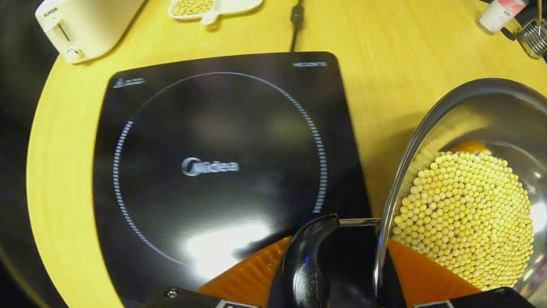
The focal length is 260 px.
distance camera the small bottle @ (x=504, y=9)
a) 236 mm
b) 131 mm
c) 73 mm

a

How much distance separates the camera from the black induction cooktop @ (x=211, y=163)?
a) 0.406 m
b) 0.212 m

b

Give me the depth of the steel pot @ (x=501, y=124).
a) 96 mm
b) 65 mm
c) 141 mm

c

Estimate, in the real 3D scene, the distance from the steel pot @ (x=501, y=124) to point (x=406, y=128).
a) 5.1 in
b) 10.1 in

a

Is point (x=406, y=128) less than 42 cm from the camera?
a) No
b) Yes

b

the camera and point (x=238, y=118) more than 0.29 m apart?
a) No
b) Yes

a

